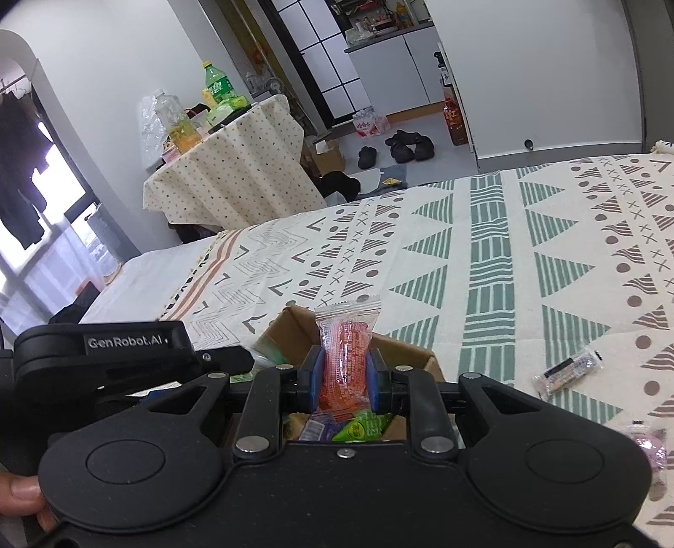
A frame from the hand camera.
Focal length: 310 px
the spot at (339, 21) distance from lens ... 2229 millimetres
sensor-to-spot at (155, 150) distance ... 1435 millimetres
depth of the spot at (119, 320) ... 741 millimetres
direct distance the spot at (180, 214)–the spot at (339, 21) ... 2633 millimetres
depth at the spot at (145, 41) ... 1115 millimetres
camera-to-spot at (391, 204) distance ... 547 millimetres
